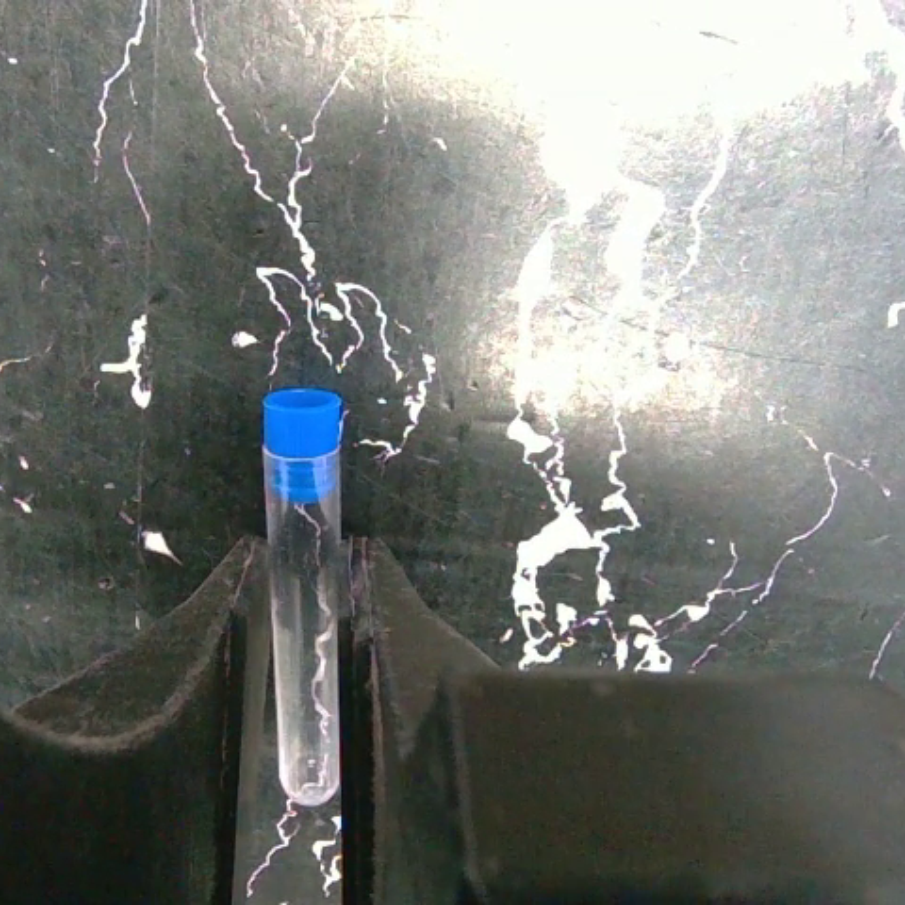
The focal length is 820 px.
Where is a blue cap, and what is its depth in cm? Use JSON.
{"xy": [302, 427], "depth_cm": 13.2}
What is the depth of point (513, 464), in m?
0.144
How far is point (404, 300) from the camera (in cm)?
13.4
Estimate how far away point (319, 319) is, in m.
0.136
